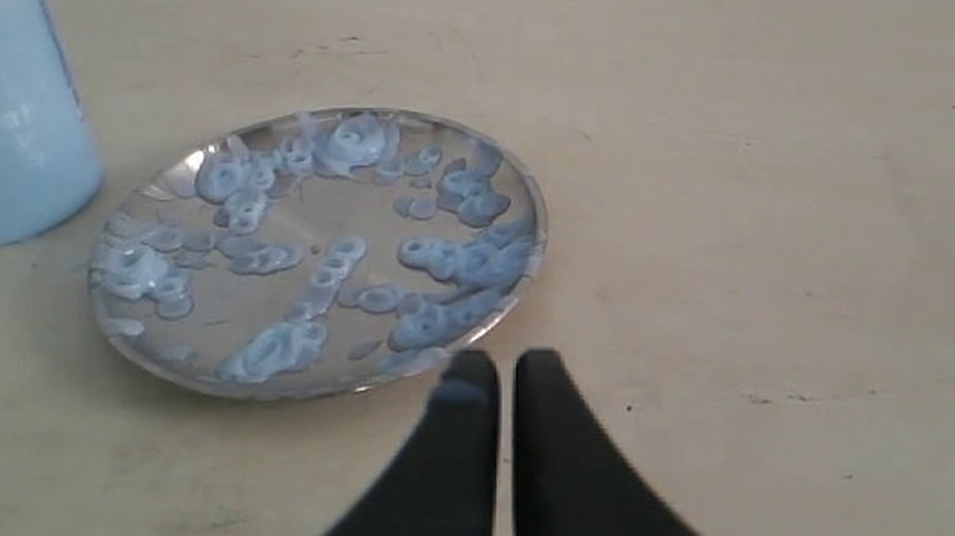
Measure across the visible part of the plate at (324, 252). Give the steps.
Physical size ≈ 19.0 cm
Edges: (90, 281), (545, 224)
Size in the image = sqrt((545 - 90)^2 + (281 - 224)^2) = 459 px
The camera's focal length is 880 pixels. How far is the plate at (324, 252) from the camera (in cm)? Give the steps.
Distance from the camera = focal length * physical size / size in the image = 880 * 19.0 / 459 = 36.4 cm
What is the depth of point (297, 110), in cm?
51.2
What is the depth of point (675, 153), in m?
0.47
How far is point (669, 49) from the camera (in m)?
0.57
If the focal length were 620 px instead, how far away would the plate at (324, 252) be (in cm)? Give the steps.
Distance from the camera = focal length * physical size / size in the image = 620 * 19.0 / 459 = 25.7 cm
